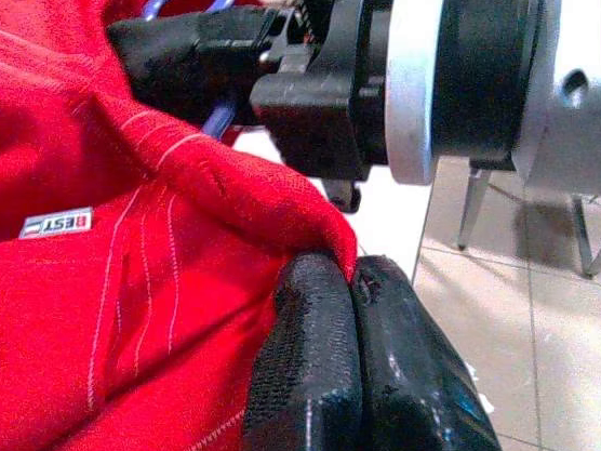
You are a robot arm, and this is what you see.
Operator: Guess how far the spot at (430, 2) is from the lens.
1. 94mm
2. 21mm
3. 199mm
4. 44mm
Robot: 1
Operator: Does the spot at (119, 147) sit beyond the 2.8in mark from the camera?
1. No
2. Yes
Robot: 2
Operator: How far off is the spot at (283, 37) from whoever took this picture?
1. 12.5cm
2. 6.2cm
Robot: 1
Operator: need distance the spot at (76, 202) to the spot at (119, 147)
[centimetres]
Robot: 1.8cm.
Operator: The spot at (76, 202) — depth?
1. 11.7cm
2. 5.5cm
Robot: 1
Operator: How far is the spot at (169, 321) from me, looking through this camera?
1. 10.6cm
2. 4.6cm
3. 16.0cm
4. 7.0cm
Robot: 1
